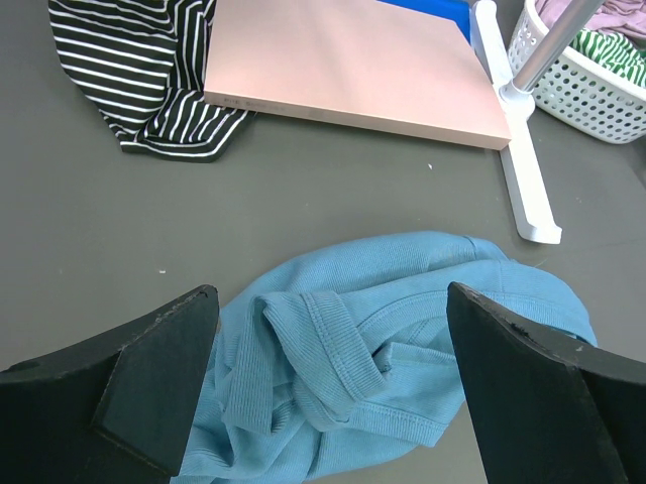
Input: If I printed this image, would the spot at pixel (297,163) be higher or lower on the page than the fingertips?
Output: higher
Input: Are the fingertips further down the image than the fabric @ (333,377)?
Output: no
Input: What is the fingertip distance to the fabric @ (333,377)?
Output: 0.066 metres
